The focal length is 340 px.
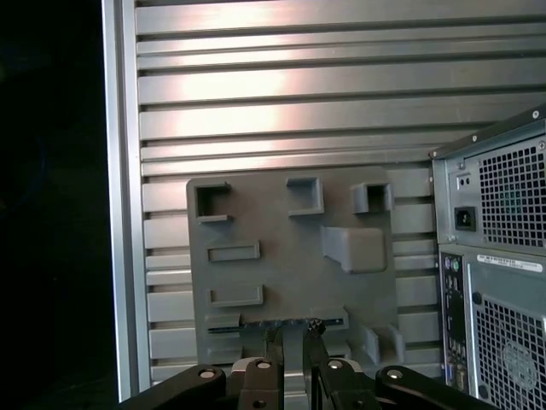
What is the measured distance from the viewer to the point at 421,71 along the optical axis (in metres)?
0.375

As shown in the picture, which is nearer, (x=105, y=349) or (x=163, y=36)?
(x=163, y=36)

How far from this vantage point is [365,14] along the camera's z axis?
1.234 feet

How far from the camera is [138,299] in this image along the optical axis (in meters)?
0.366

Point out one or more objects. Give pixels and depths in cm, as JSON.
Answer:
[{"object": "grey holder", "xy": [290, 257], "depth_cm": 36.1}, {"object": "case", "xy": [495, 257], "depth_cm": 26.8}, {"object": "ram", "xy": [248, 323], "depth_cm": 35.0}]

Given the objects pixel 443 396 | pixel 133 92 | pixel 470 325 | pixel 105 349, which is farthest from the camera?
pixel 105 349

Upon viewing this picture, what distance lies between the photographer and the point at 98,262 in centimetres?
115.0

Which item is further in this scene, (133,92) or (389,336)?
(133,92)

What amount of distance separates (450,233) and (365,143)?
0.429ft

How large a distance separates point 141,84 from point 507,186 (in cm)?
37.3

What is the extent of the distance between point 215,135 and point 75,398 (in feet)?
3.966

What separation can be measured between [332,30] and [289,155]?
0.150 metres

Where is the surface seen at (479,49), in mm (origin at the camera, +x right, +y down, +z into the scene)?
(234, -180, 377)

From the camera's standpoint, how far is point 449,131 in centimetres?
37.5

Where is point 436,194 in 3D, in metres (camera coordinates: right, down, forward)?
(0.177, -0.016, 0.363)

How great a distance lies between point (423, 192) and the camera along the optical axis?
371 mm

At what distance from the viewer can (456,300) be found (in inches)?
12.99

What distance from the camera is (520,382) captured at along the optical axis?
251 mm
